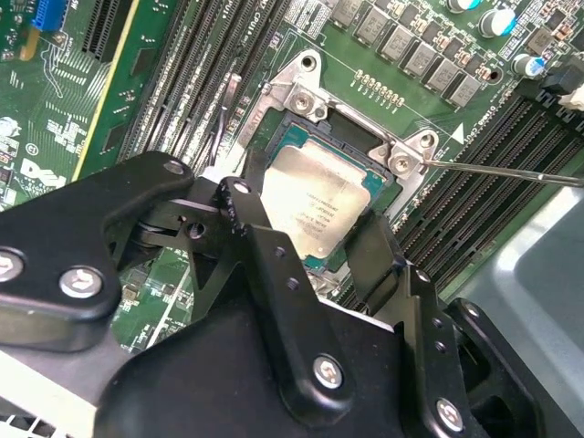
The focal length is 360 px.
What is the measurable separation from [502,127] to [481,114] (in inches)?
0.40

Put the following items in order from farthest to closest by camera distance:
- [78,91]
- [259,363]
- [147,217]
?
[78,91]
[147,217]
[259,363]

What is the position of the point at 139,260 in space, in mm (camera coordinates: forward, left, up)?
(95, 40, -11)

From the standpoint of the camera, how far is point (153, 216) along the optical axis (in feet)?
0.32

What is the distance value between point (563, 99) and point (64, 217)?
0.16m

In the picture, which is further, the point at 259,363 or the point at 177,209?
the point at 177,209

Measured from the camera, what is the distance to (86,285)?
0.194ft

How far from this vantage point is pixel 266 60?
0.14m

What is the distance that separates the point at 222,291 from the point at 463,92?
0.367ft

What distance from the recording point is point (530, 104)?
13.8 centimetres

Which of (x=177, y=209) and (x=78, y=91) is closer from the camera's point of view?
(x=177, y=209)

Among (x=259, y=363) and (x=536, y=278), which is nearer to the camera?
(x=259, y=363)

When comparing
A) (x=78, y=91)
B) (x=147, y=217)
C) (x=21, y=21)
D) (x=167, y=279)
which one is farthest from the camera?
(x=167, y=279)

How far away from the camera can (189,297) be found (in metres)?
0.19

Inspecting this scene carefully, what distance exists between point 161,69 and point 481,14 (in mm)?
117

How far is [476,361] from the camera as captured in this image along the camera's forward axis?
10.0 cm

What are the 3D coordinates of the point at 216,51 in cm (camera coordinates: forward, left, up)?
(13.3, 2.7, 6.1)

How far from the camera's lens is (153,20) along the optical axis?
11.4 cm

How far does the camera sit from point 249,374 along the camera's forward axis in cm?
6.2

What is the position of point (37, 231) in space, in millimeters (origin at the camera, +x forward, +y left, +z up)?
(63, 45, -3)

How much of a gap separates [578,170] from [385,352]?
13.2 centimetres

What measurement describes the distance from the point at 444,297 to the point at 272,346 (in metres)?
0.14

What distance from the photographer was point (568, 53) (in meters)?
0.13
